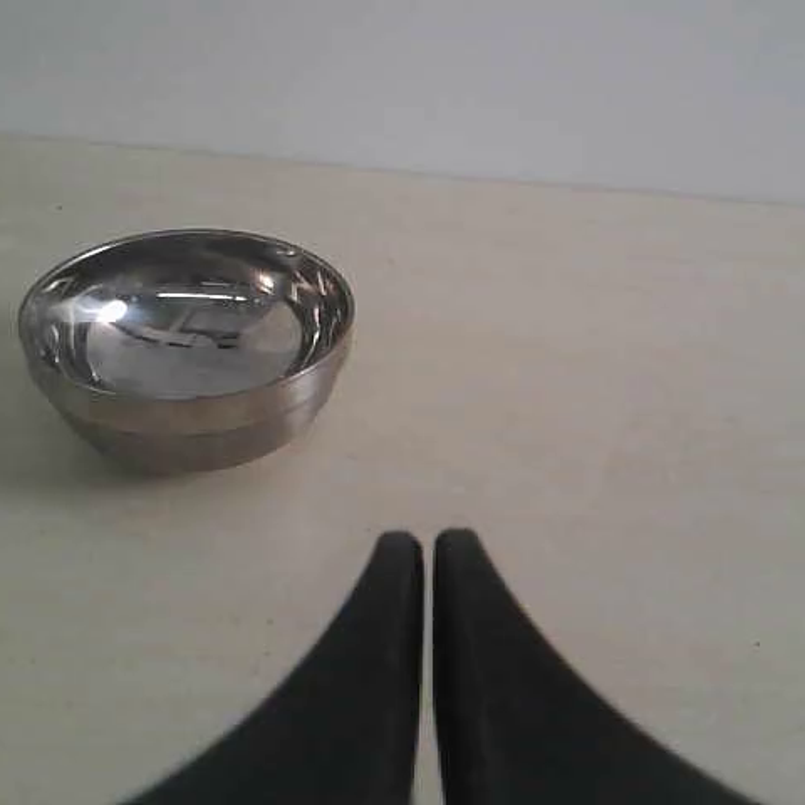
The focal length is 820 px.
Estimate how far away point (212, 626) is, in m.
0.301
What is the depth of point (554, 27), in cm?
60.0
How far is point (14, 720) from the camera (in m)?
0.265
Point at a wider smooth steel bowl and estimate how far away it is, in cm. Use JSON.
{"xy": [188, 344], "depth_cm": 42.7}
